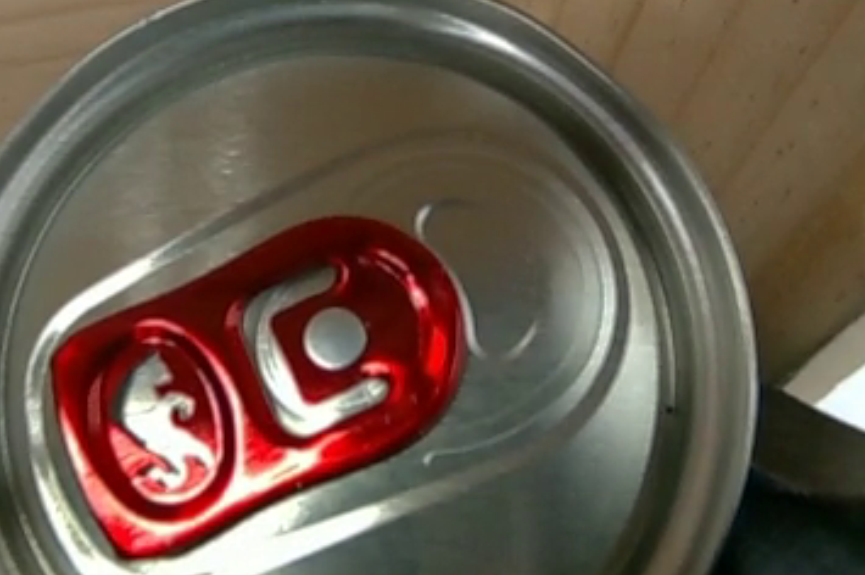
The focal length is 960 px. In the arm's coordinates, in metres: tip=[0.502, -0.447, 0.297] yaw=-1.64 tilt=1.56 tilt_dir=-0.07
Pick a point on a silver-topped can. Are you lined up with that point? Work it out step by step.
Silver-topped can: pixel (332, 373)
Spot straight below the gripper: (345, 409)
Error right in the image ≈ -0.009 m
Error up in the image ≈ -0.050 m (as if seen from straight overhead; perspective puts the point's pixel above the landing spot)
Image right, in the arm's axes = (cos(yaw), sin(yaw)) = (cos(-1.64), sin(-1.64)) = (-0.069, -0.998)
Image up, in the arm's axes = (-sin(yaw), cos(yaw)) = (0.998, -0.069)
Move = error right * image right + error up * image up = -0.009 * (-0.069, -0.998) + (-0.050) * (0.998, -0.069) = (-0.049, 0.012) m
Target = tip + move = (0.502, -0.447) + (-0.049, 0.012) = (0.453, -0.435) m
Length of the move = sqrt((-0.049)^2 + 0.012^2) = 0.050 m
Lined up (within 0.02 m)? 0.050 >= 0.02, so no
